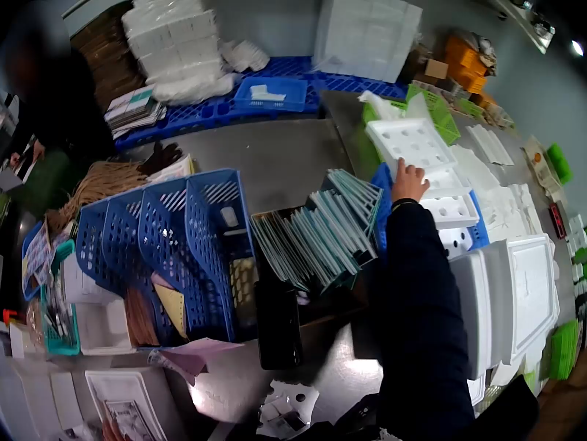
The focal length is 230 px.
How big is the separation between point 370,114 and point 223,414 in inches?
42.85

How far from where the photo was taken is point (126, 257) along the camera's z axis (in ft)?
1.071

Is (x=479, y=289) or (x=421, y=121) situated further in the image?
(x=421, y=121)

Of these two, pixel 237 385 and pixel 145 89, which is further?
pixel 145 89

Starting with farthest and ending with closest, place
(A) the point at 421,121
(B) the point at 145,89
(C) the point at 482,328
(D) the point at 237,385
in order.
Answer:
1. (B) the point at 145,89
2. (A) the point at 421,121
3. (D) the point at 237,385
4. (C) the point at 482,328

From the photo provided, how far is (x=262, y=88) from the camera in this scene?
1.731m

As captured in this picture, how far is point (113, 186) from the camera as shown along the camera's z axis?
588mm

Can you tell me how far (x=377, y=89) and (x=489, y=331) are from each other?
233.6 cm

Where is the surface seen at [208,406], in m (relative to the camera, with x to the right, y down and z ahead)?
(-0.218, 0.471, 0.399)

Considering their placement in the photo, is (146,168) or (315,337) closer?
(315,337)

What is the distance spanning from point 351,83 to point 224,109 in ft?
4.101

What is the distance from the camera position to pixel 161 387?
366 mm

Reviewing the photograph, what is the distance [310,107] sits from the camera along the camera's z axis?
1783mm

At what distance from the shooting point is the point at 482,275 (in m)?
0.274

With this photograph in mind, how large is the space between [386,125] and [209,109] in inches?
66.34

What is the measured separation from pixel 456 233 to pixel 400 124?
0.393m

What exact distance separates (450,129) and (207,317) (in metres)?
1.168

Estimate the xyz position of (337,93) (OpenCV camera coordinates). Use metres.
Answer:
(0.207, -0.605, 0.936)

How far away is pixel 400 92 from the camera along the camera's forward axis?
6.406 feet

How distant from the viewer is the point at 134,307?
367mm

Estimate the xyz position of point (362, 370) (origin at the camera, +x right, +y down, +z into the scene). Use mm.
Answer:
(180, 380, 466)

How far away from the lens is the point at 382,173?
0.582 metres

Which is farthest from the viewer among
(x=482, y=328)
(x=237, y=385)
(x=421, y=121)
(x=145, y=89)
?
(x=145, y=89)
